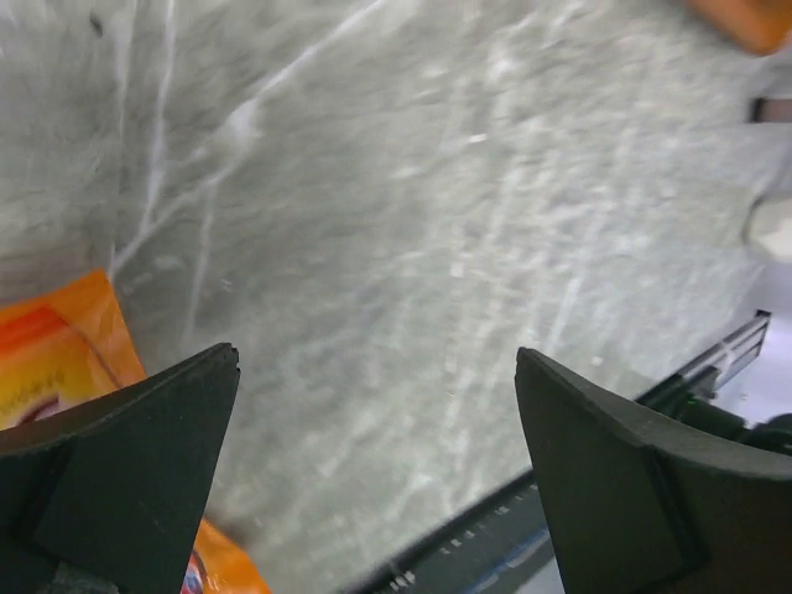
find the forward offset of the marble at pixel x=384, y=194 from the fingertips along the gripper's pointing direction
About 9.6 centimetres.
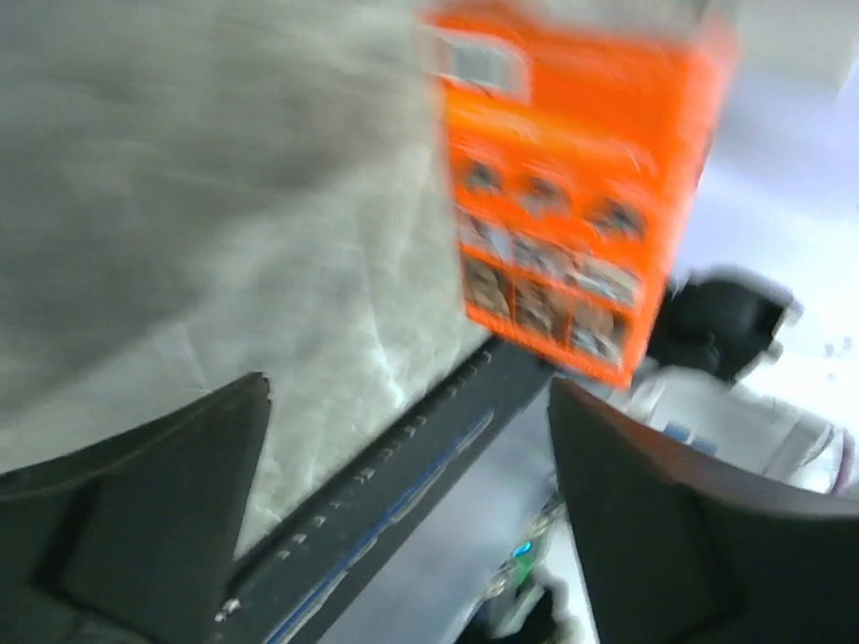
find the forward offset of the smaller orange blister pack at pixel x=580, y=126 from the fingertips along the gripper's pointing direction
About 9.2 centimetres.
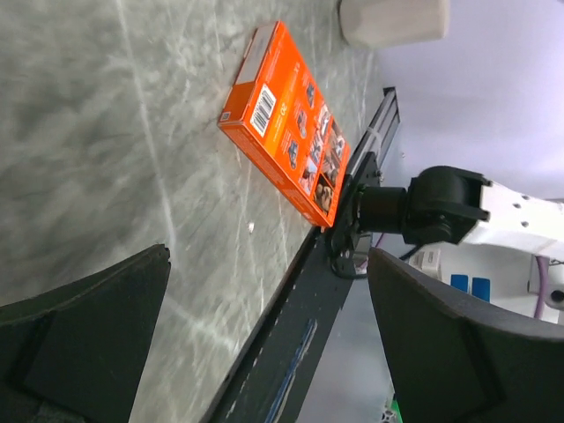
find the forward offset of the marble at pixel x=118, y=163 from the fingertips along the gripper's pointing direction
About 5.3 centimetres.
